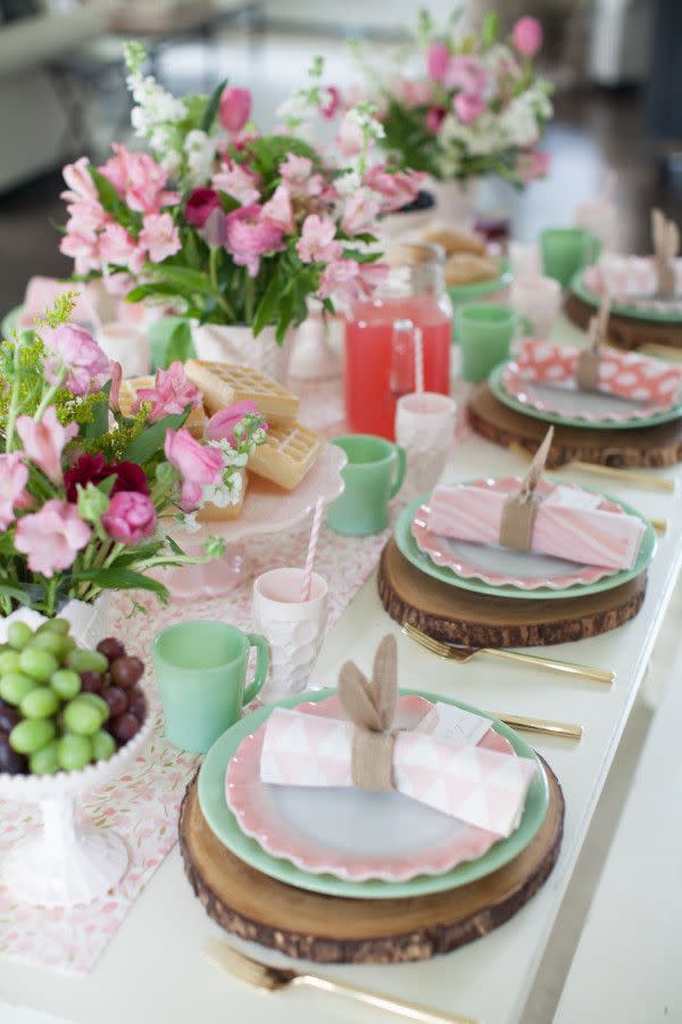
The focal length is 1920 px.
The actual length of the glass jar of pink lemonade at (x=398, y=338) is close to 0.23m.
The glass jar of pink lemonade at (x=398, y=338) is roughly 0.13m across.
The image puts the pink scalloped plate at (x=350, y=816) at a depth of 1.54m.
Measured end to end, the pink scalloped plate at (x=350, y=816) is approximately 0.22m.
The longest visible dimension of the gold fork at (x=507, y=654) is 0.20m.
